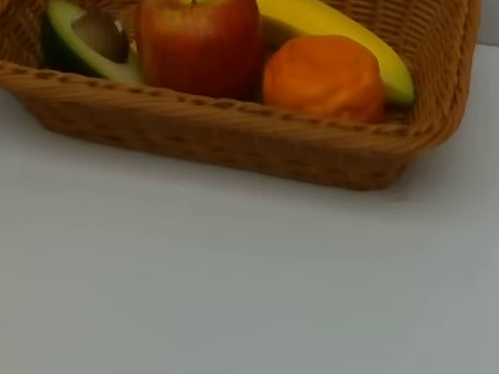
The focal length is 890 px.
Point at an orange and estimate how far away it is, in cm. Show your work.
Position in the image: (321, 74)
Endpoints: (265, 65), (381, 84)
Apparent size = √((381 − 265)² + (84 − 65)²) = 118 px
Actual size ≈ 7.1 cm
Distance from the camera = focal length × actual size / apparent size = 890 × 7.1 / 118 = 53.6 cm
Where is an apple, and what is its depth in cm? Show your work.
Position in the image: (198, 37)
Endpoints: (137, 37), (262, 37)
Apparent size = 262 − 137 = 125 px
Actual size ≈ 7.6 cm
Distance from the camera = focal length × actual size / apparent size = 890 × 7.6 / 125 = 54.1 cm
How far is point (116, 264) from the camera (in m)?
0.508
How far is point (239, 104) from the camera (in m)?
0.502
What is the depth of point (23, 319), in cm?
47.8
